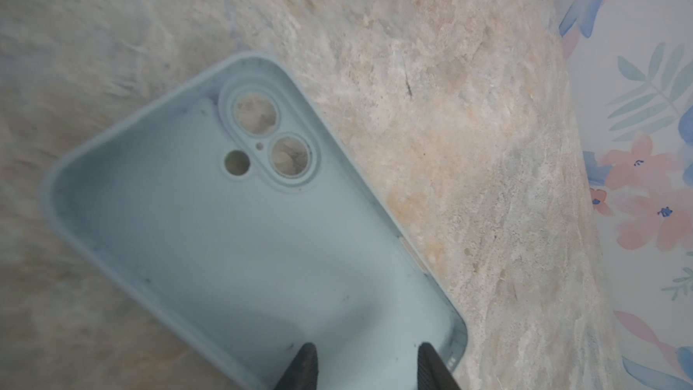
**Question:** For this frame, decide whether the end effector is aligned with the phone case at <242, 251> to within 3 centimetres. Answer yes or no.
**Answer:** No.

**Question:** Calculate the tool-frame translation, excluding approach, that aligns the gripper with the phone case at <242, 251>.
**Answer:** Left 4.2 centimetres, up 3.4 centimetres.

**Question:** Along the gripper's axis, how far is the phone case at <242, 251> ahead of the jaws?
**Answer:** Approximately 1.4 centimetres.

